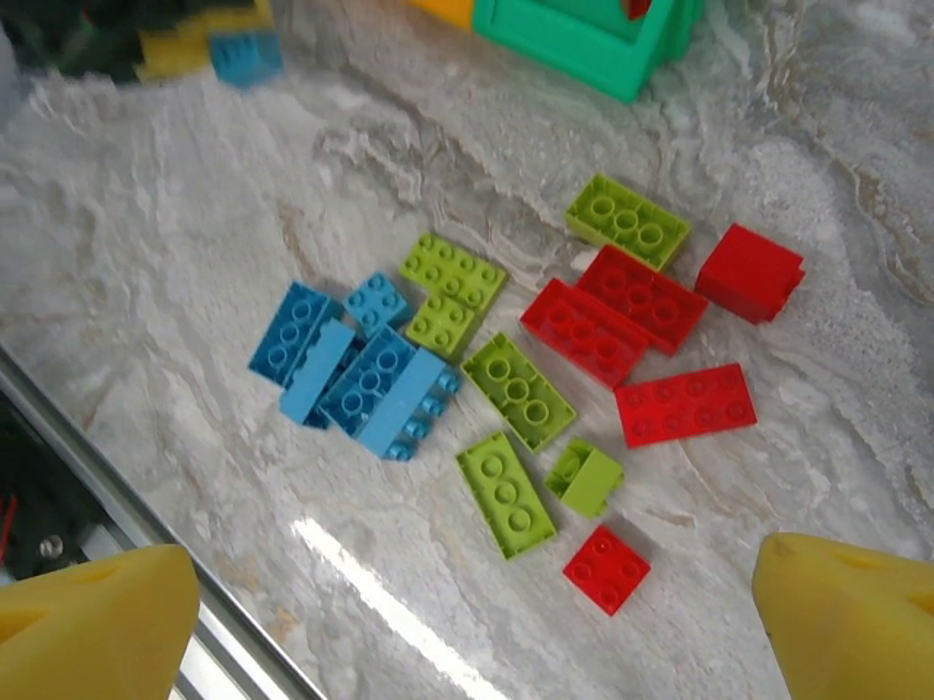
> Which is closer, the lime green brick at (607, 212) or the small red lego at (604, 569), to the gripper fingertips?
small red lego
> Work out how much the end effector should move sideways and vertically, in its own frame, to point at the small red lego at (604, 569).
right by 6.7 cm, then down by 14.6 cm
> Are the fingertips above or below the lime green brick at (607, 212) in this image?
below
